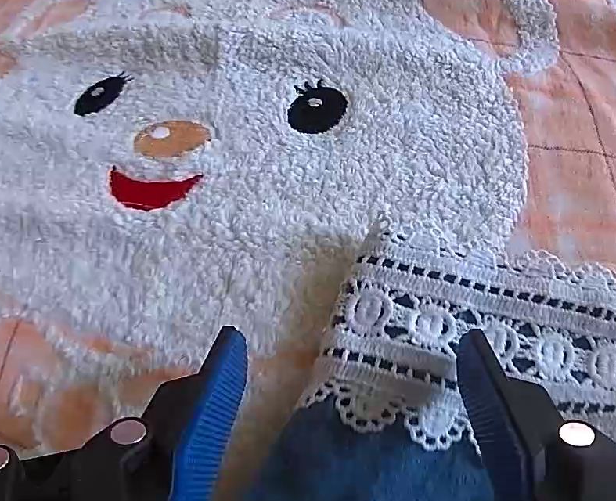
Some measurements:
Estimate how far from the lens point x=445, y=214 is.
Answer:
Depth: 6.8 inches.
How far is point x=5, y=228 from me, looking through this camera?
Answer:
It's roughly 7.2 inches from the lens.
Depth-wise, point x=556, y=427 or point x=2, y=365: which comes first?
Answer:
Point x=556, y=427 is closer.
does the camera sit more than 4 inches from point x=542, y=470
Return a boolean.
Answer:
False
What's the range from the camera to point x=347, y=226?
Answer:
It's 6.8 inches away.
What is the depth value of point x=237, y=260?
Answer:
The depth is 6.6 inches.
need distance point x=542, y=470 to point x=556, y=427
Answer:
About 0.4 inches, straight-line.
